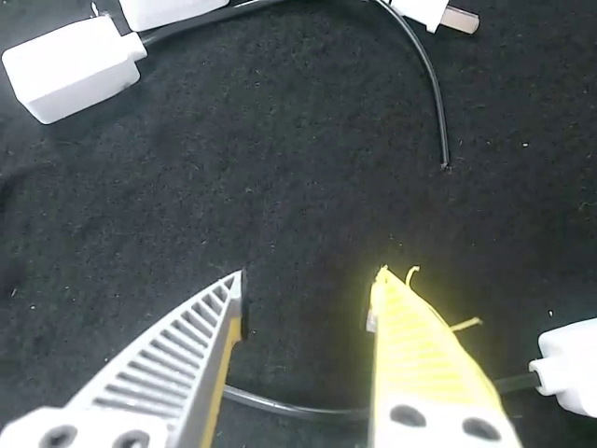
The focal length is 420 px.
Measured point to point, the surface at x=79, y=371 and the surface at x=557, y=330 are 0.18 m apart.
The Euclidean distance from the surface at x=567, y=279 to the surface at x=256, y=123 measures 0.14 m.
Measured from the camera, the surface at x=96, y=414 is 0.07 m away.
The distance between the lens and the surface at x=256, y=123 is 0.19 m.
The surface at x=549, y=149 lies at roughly 0.18 m from the camera.
